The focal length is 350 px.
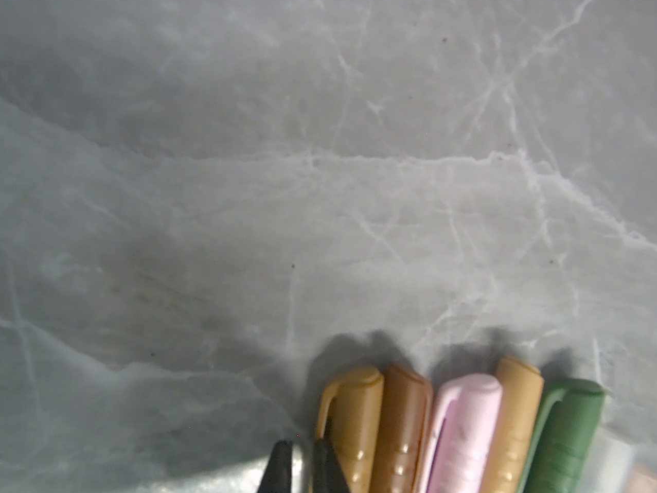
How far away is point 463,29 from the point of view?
0.103 meters

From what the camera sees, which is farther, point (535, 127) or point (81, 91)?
point (535, 127)

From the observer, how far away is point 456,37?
103 mm

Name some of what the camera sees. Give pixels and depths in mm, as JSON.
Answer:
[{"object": "loose pen caps", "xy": [460, 464], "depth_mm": 101}, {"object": "bench", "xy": [205, 166], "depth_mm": 89}]

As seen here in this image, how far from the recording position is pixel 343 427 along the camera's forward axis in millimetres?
93

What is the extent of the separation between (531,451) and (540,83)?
106 mm

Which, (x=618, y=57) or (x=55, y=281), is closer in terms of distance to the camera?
(x=55, y=281)

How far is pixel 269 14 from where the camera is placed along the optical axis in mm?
90

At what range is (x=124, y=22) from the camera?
0.082m

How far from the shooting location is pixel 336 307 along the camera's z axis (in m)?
0.100

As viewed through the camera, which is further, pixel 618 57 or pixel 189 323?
pixel 618 57

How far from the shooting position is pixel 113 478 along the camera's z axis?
89 mm

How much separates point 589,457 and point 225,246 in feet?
0.423

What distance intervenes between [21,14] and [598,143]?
0.531 ft

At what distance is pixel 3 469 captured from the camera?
82 mm

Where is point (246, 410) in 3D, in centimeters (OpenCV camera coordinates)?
(-2.4, 4.5, 9.6)

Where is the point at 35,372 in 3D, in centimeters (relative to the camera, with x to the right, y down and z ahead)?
(-7.6, 3.1, 8.2)

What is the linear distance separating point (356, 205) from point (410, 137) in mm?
24
